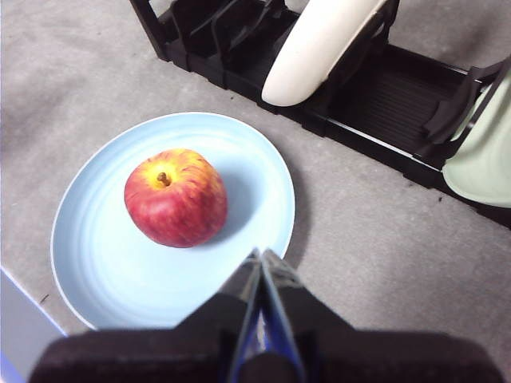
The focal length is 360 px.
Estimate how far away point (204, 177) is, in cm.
25.4
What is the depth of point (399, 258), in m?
0.271
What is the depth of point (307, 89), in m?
0.250
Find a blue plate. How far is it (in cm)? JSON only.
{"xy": [104, 263], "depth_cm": 29.6}
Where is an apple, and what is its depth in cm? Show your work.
Position in the image: (176, 197)
Opposite edges: (154, 155), (199, 244)
Apparent span = sqrt((199 - 154)**2 + (244 - 155)**2) = 100 px
True span ~ 7.4 cm
Depth = focal length * true span / apparent span = 360 * 7.4 / 100 = 26.6 cm
